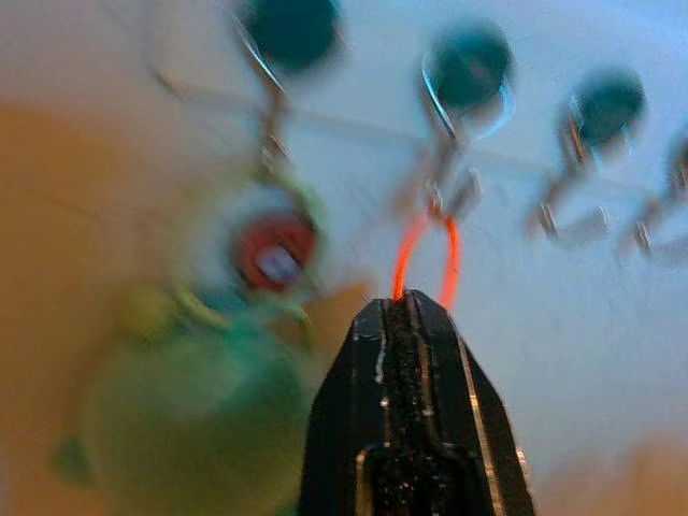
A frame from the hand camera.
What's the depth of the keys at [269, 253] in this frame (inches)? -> ~4.3 in.
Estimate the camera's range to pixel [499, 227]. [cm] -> ~13.2 cm.
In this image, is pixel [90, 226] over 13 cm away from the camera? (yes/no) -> No.
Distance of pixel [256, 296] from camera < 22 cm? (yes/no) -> Yes.
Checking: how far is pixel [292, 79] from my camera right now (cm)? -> ~9.5 cm.
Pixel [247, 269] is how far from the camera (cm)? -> ~10.9 cm.
